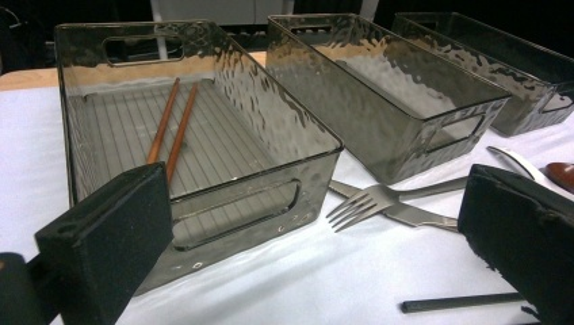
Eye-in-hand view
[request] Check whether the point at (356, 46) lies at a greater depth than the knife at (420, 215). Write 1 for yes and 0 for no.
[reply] 1
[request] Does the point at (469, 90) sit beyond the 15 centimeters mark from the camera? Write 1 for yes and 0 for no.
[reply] 1
